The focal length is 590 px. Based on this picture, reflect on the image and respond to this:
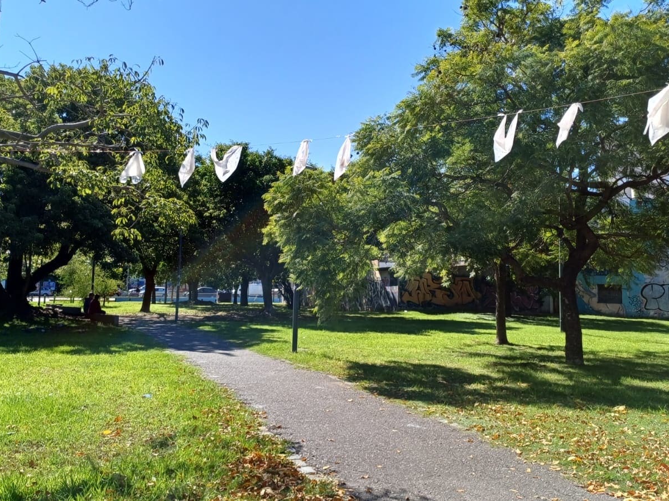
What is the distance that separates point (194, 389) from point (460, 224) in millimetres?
4817

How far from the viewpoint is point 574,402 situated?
8297mm

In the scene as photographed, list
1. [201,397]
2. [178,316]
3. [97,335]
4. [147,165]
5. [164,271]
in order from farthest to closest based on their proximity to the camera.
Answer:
1. [164,271]
2. [178,316]
3. [97,335]
4. [147,165]
5. [201,397]

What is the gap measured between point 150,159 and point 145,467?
5.77 m

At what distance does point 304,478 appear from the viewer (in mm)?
4716

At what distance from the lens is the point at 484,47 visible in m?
11.9

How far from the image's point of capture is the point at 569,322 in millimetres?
12447

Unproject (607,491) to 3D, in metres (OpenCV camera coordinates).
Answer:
(2.12, 1.87, 4.57)

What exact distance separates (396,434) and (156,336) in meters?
12.4

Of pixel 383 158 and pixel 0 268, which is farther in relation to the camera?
pixel 0 268

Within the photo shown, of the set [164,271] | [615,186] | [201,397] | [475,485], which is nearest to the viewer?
[475,485]

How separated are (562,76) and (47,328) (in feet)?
54.3

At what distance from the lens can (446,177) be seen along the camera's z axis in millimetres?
10675

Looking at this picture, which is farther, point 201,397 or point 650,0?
point 650,0

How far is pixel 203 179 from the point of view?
26.0 m

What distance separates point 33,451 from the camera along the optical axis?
5.24 metres

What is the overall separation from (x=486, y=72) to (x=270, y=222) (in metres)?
6.41

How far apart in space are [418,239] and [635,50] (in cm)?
446

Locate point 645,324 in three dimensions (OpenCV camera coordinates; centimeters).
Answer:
(1398, 333, 2644)

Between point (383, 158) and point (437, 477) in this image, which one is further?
point (383, 158)

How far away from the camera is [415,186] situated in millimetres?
10288

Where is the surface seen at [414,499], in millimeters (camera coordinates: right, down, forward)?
(586, 1810, 4318)

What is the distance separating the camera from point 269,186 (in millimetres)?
25526
